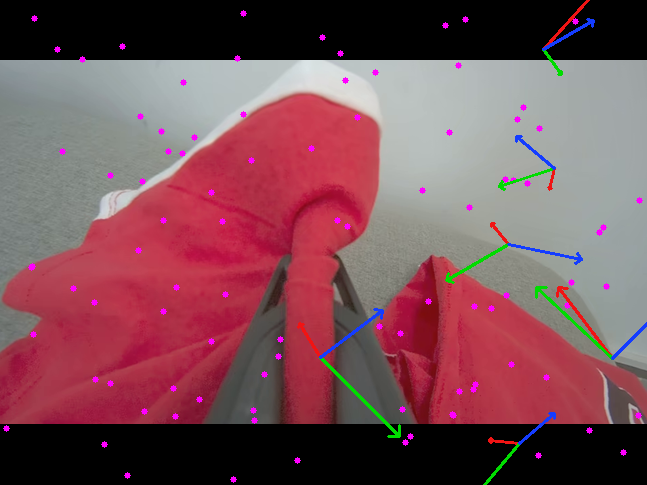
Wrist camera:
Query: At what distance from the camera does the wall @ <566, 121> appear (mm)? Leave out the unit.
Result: 342
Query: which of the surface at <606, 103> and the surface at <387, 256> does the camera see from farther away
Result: surface at <606, 103>
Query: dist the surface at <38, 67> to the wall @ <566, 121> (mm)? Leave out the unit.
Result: 612
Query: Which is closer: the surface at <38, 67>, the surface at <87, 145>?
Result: surface at <87, 145>
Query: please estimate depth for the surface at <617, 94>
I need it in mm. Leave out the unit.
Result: 316
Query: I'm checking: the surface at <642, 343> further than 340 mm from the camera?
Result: Yes
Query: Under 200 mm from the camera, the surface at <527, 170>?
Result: No
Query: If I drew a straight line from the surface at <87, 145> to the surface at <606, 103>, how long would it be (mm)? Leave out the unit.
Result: 479
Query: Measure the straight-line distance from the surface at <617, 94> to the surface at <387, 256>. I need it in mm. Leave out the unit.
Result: 292
